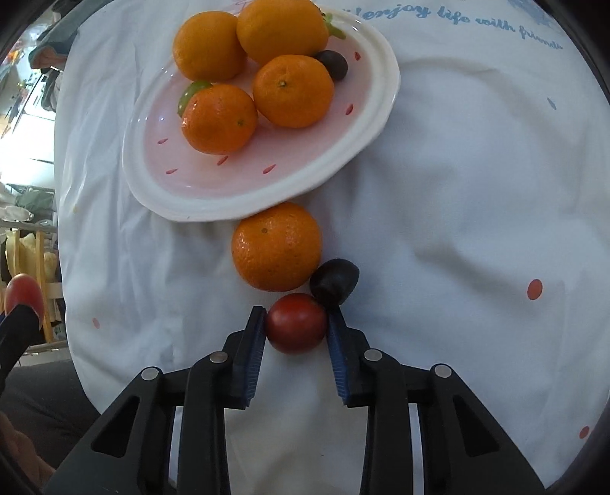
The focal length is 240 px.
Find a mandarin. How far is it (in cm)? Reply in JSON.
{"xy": [276, 246], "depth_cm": 9.8}
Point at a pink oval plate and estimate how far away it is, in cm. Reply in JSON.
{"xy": [244, 198], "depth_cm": 10.9}
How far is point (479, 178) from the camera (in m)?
0.09
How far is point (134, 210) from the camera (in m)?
0.15
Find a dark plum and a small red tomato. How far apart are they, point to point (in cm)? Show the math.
Dark plum: pixel (333, 64), depth ≈ 10.5 cm
Small red tomato: pixel (296, 323), depth ≈ 10.2 cm
Difference in the image plane ≈ 14.5 cm
Depth difference = 10.5 − 10.2 = 0.3 cm
Total distance = √(difference in the image plane² + depth difference²) = √(14.5² + 0.3²) = 14.5 cm
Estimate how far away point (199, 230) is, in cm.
13.7
